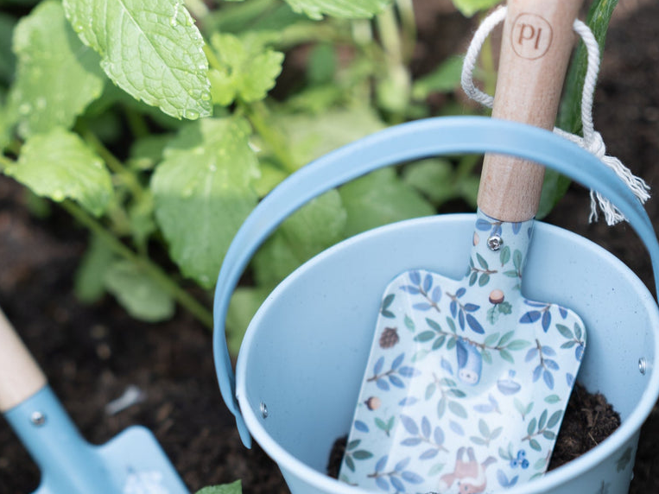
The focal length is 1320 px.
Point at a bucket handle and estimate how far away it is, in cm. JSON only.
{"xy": [407, 150], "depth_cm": 41.2}
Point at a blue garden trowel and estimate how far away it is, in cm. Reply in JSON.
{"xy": [21, 391], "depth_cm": 57.9}
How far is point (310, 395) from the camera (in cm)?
52.2
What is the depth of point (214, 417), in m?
0.620
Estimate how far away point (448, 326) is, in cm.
52.8
